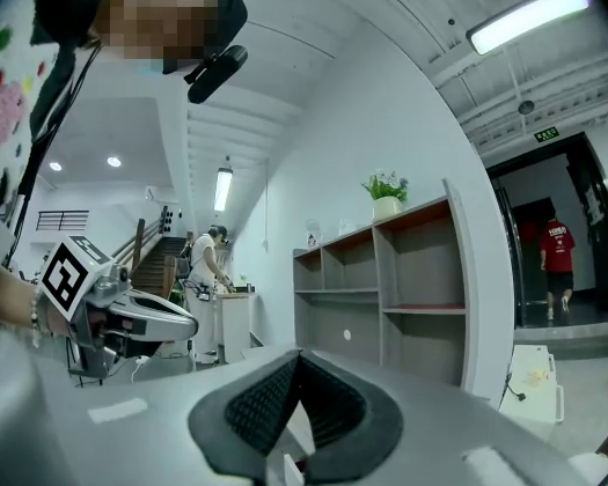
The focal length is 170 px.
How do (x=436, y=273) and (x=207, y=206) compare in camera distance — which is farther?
(x=207, y=206)

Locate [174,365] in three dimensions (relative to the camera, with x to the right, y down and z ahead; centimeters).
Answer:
(-129.4, 118.1, 123.1)

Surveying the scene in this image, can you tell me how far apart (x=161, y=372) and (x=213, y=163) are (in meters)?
2.67

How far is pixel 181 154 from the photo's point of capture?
1.80 m

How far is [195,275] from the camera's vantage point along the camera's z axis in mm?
1578

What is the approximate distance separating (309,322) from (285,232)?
83.8cm

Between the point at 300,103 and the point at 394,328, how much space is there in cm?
201.6

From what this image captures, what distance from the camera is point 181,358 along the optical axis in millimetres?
1417

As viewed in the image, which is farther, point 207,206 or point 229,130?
point 207,206

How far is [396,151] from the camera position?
652mm

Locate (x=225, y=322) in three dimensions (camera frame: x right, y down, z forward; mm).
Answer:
(-809, 801, 1576)

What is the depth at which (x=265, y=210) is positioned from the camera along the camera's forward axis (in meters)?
2.18

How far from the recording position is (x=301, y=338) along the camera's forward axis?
968 mm

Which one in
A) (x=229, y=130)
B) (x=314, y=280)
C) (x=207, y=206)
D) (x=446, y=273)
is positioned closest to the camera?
(x=446, y=273)

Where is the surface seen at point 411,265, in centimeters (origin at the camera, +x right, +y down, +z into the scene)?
(38.0, 7.3, 55.6)

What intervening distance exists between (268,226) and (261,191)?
70.1 centimetres

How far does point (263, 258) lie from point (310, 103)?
5.615 feet

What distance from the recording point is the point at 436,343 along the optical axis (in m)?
0.42

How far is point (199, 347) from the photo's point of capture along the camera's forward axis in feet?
4.78

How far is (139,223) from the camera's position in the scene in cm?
330.9

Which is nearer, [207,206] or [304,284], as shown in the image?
[304,284]

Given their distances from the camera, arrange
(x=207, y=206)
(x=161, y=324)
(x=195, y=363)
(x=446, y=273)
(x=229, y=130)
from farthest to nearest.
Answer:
(x=207, y=206)
(x=229, y=130)
(x=195, y=363)
(x=446, y=273)
(x=161, y=324)

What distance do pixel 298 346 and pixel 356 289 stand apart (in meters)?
0.61
